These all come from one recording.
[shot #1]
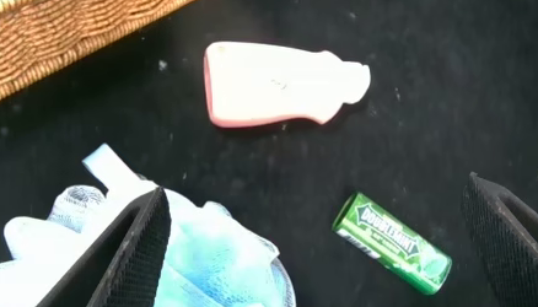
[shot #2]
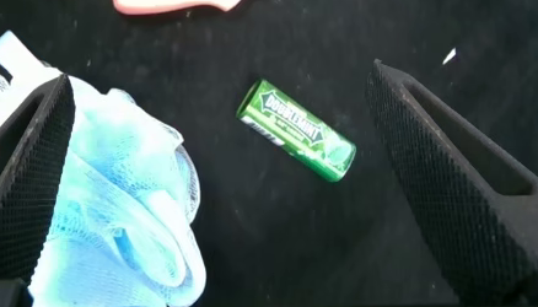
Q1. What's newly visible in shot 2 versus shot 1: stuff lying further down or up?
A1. down

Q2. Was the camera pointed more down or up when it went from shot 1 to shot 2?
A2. down

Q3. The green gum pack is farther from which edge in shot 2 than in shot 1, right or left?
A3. right

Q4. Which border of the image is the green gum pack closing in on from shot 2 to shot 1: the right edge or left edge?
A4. right edge

